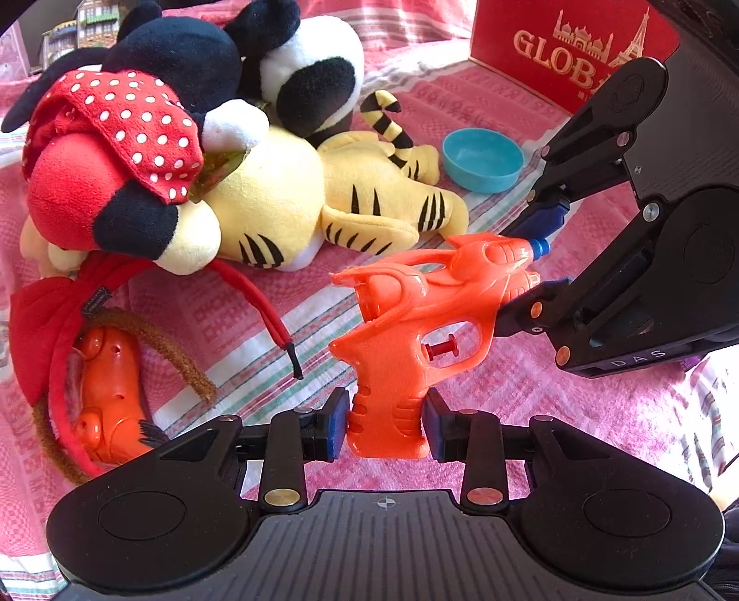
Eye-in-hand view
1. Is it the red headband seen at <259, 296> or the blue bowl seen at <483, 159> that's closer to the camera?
The red headband
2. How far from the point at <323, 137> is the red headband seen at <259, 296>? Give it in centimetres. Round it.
13 centimetres
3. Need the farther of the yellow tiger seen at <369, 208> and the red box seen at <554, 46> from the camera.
The red box
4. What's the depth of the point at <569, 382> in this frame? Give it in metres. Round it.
0.20 metres
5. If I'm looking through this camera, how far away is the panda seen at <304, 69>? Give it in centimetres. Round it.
17 centimetres
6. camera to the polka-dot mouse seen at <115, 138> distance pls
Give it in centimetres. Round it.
10 centimetres
